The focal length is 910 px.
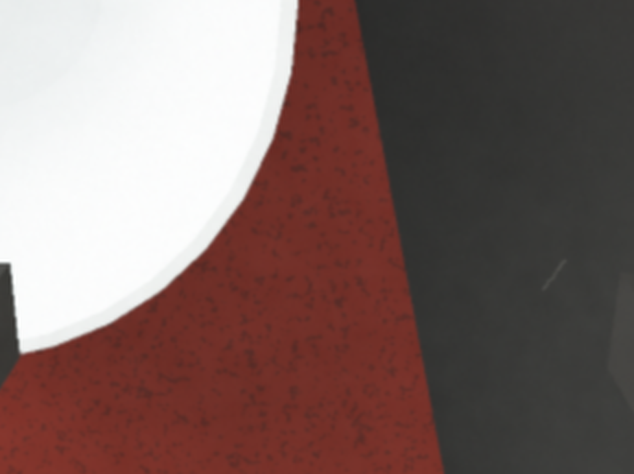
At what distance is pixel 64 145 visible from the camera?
0.668 ft

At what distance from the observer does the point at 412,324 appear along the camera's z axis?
0.752ft

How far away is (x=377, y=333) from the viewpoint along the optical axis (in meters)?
0.230

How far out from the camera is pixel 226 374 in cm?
23.5

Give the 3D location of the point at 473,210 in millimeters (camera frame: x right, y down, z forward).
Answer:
(37, -6, 219)

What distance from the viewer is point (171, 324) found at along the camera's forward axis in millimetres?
230

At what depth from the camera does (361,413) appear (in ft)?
0.785

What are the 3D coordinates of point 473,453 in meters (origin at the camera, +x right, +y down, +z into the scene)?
(0.041, 0.057, 0.245)

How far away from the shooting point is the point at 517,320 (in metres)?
0.230

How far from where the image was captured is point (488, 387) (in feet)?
0.778

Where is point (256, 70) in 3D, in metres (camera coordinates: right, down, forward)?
(-0.011, -0.031, 0.168)

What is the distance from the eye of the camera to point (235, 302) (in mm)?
227
